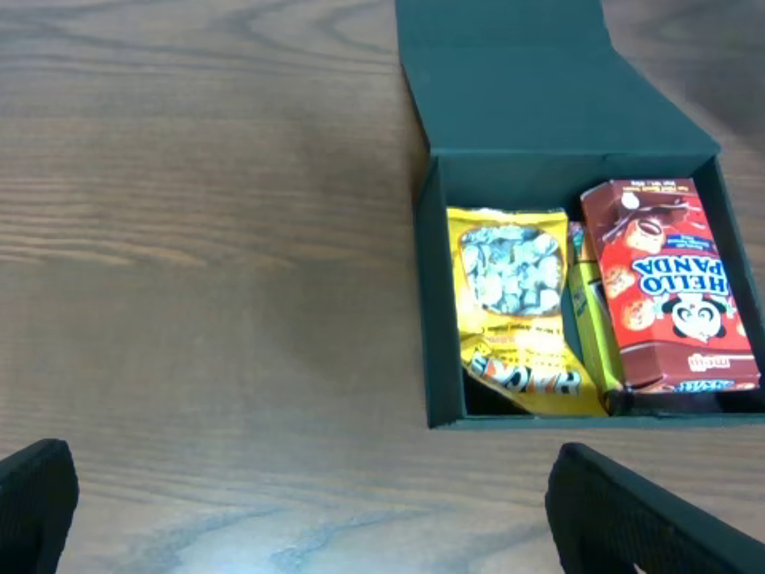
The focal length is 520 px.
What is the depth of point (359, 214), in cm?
43.1
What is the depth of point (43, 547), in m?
0.086
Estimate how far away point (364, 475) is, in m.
0.366
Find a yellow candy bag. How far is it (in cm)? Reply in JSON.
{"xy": [510, 246], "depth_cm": 38.1}
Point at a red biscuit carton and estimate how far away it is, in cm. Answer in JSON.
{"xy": [679, 334], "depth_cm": 31.2}
